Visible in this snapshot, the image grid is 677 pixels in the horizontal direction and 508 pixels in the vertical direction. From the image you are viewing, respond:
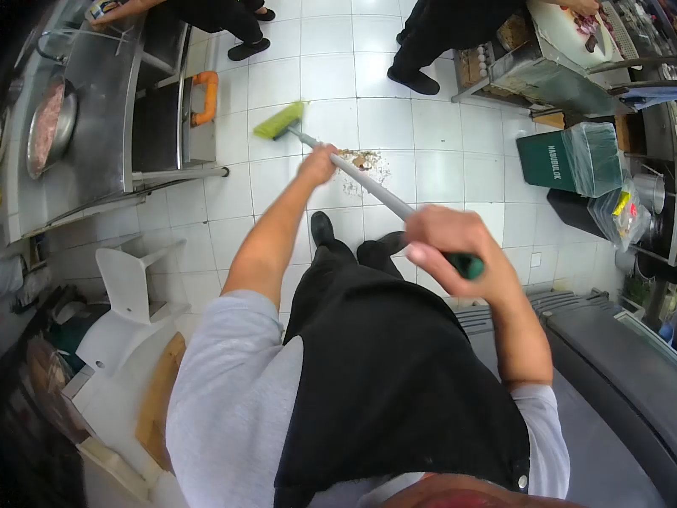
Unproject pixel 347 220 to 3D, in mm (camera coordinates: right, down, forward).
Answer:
(50, -177, 1393)

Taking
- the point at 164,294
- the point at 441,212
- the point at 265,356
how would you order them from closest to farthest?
1. the point at 265,356
2. the point at 441,212
3. the point at 164,294

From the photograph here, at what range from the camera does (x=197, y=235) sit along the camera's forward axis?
143.2cm

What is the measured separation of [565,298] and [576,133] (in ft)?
3.711

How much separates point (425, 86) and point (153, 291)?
2219 mm

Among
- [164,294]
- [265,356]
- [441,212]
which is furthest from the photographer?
[164,294]

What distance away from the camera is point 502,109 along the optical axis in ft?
4.026

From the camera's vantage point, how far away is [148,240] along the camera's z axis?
1500 millimetres

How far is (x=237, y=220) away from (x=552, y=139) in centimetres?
178.8

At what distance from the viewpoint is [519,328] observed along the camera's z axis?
0.266 metres

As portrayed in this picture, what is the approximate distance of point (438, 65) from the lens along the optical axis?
1155mm

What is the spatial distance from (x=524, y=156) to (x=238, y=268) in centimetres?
167.7

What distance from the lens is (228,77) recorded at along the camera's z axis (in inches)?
46.54

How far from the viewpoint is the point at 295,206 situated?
47.3 cm

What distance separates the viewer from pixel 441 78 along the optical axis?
117.4 centimetres

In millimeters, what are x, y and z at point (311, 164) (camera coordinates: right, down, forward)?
(-65, -205, 576)

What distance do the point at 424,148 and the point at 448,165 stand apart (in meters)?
0.173

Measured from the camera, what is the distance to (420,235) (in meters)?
0.257

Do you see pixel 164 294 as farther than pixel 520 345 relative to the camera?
Yes

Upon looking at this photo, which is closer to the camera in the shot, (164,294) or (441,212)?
(441,212)

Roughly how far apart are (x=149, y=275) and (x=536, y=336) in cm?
207.9

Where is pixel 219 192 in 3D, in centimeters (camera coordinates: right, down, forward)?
(-68.4, -34.7, 135.8)

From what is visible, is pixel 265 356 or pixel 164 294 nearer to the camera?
pixel 265 356
